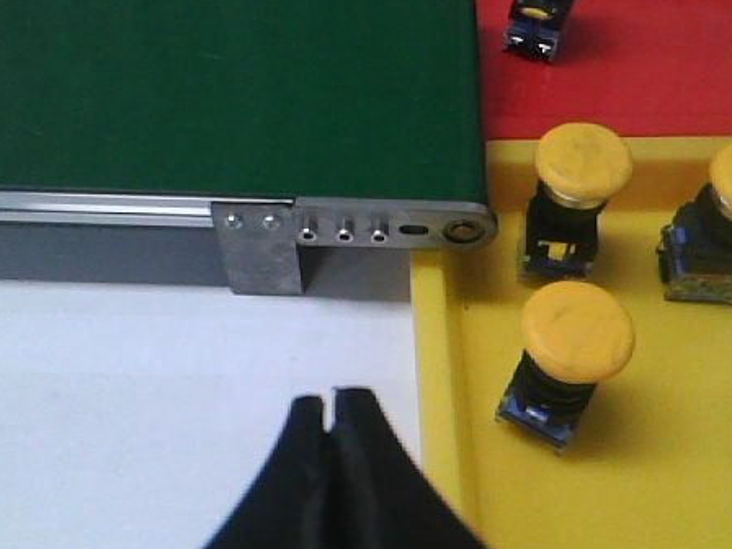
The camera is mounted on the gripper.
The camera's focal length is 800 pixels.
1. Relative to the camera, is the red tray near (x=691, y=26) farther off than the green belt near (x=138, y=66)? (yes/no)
yes
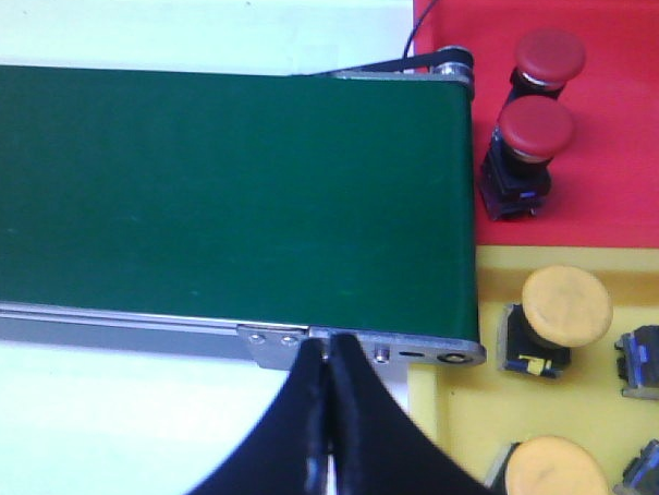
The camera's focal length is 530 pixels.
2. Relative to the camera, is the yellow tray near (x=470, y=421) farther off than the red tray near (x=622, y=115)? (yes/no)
no
